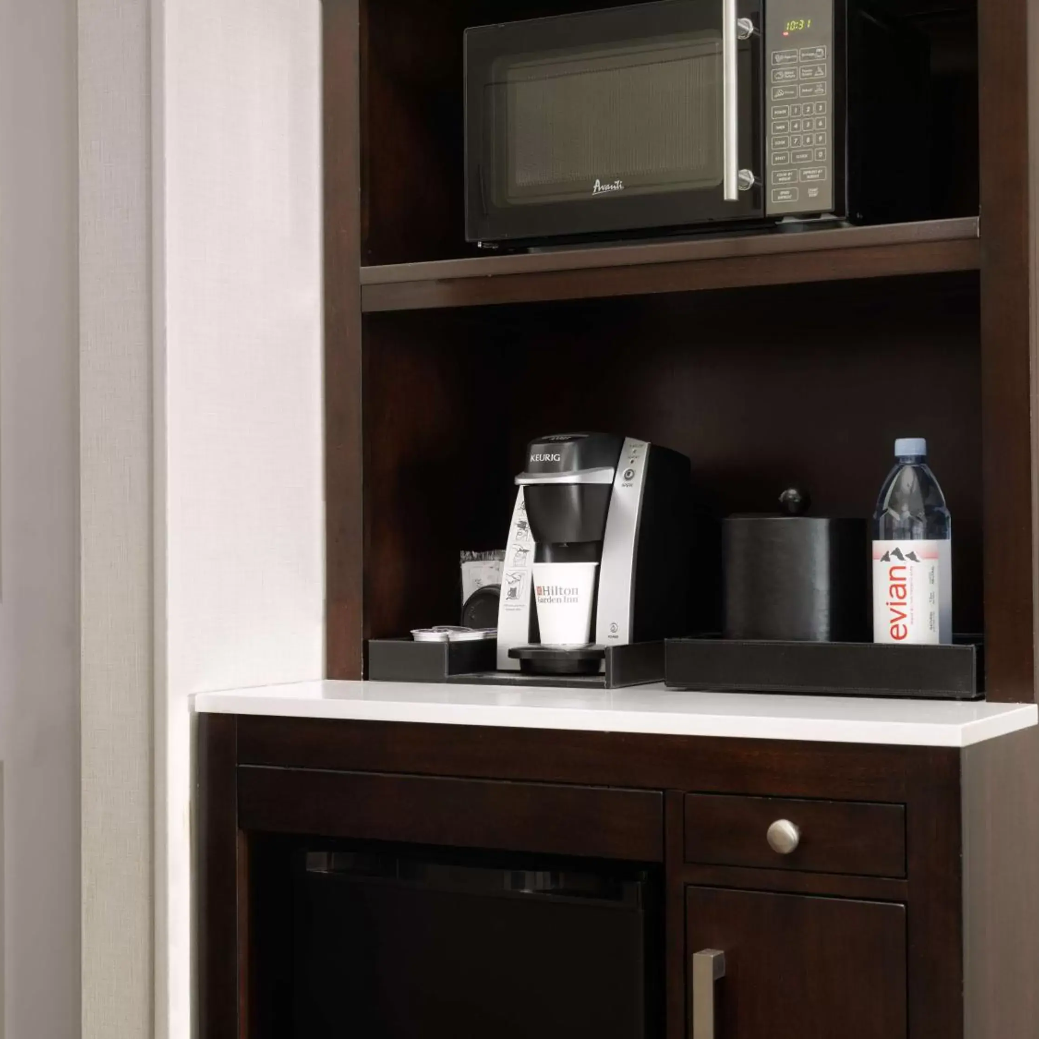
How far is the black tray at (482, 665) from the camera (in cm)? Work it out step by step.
Opposite edges: (366, 659), (663, 666)
Actual size: about 34.4 cm
Size in pixels = sqrt((663 - 366)^2 + (666 - 659)^2) = 297 px
Focal length: about 1470 px
Distance = focal length * actual size / size in pixels = 1470 * 34.4 / 297 = 170.3 cm
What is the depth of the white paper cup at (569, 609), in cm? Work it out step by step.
Opposite edges: (564, 562), (564, 646)
Actual size: about 9.7 cm
Size in pixels = 646 - 562 = 84 px
Distance = focal length * actual size / size in pixels = 1470 * 9.7 / 84 = 169.7 cm
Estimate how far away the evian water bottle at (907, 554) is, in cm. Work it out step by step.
Opposite edges: (912, 437), (911, 643)
Actual size: about 21.4 cm
Size in pixels = sqrt((912 - 911)^2 + (643 - 437)^2) = 206 px
Distance = focal length * actual size / size in pixels = 1470 * 21.4 / 206 = 152.7 cm
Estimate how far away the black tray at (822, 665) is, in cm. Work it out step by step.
Opposite edges: (663, 667), (981, 671)
Actual size: about 32.7 cm
Size in pixels = sqrt((981 - 663)^2 + (671 - 667)^2) = 318 px
Distance = focal length * actual size / size in pixels = 1470 * 32.7 / 318 = 151.2 cm
